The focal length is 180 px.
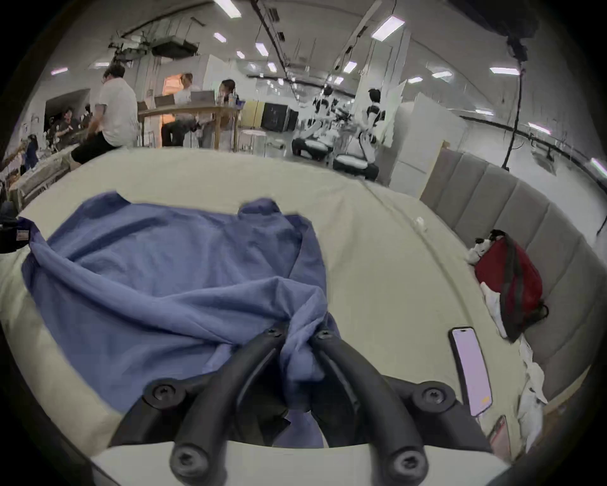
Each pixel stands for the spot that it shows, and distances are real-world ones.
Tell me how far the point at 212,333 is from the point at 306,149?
11.359 feet

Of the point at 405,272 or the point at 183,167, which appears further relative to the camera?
the point at 183,167

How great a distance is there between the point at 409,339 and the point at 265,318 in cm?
18.6

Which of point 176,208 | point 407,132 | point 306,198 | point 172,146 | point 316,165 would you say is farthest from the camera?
point 316,165

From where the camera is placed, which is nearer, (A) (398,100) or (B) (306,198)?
(B) (306,198)

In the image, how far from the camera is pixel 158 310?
0.110 m

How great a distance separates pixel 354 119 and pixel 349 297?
2602mm

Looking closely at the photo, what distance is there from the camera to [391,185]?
8.605 feet

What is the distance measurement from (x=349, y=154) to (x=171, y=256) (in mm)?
2939

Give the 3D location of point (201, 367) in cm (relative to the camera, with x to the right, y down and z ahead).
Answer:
(-8.1, 9.9, 10.6)

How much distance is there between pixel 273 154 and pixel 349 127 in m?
1.463

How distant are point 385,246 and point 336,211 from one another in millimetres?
147

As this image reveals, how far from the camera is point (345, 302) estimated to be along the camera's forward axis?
0.219 metres

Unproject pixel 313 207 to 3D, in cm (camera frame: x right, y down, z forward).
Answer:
(2.2, -8.3, 41.5)

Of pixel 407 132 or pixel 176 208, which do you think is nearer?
pixel 176 208

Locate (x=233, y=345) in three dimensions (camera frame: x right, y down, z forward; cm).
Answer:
(-5.7, 8.4, 12.5)

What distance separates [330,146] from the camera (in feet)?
11.301

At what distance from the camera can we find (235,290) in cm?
14.9

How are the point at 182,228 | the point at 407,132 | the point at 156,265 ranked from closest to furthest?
the point at 156,265 → the point at 182,228 → the point at 407,132

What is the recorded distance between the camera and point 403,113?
2225 mm

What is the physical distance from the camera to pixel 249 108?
18.419ft

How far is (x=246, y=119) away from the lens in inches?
228.97

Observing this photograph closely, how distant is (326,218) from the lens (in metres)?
0.390
